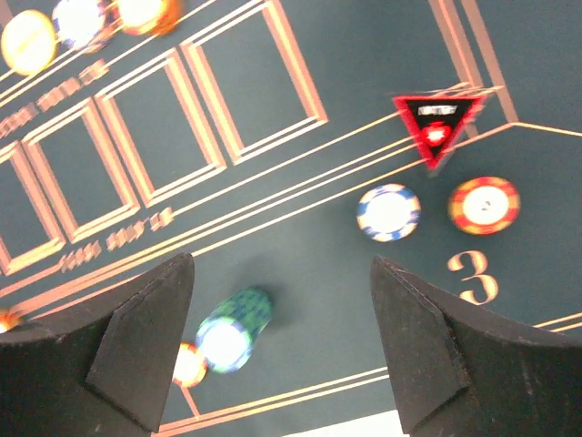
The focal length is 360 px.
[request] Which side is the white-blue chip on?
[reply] right
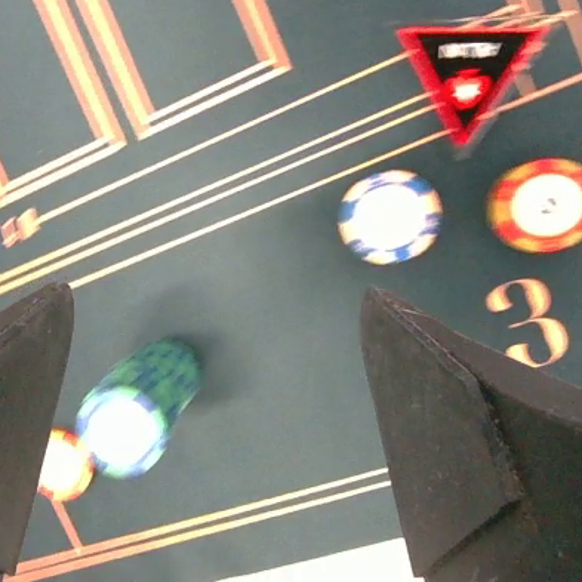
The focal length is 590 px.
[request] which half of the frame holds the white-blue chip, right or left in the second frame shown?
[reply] right
